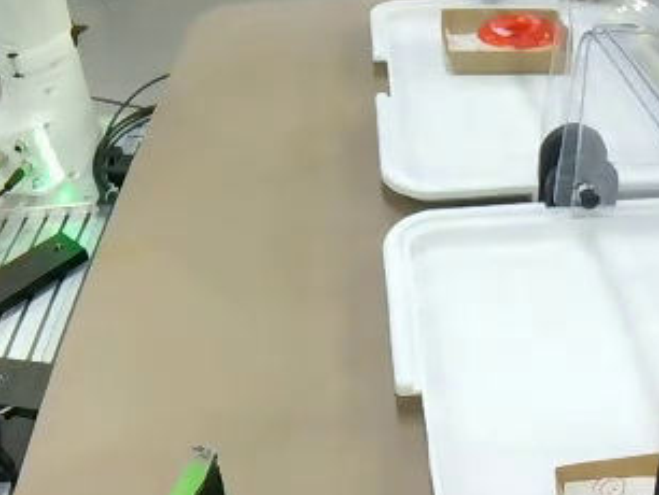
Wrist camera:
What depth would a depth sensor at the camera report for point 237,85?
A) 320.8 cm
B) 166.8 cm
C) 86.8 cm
C)
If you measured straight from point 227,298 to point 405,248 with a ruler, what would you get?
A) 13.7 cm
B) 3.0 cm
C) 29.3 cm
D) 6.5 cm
A)
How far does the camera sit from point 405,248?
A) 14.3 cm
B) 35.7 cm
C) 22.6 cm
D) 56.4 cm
D)
